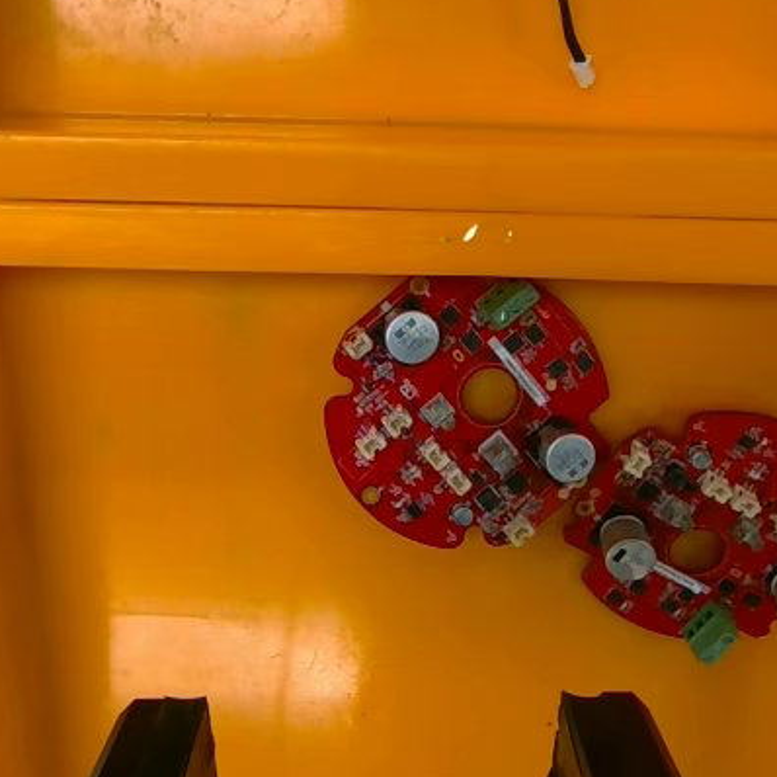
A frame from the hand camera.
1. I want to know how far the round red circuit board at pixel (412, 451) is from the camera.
246 millimeters.
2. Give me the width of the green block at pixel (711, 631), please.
17 millimeters.
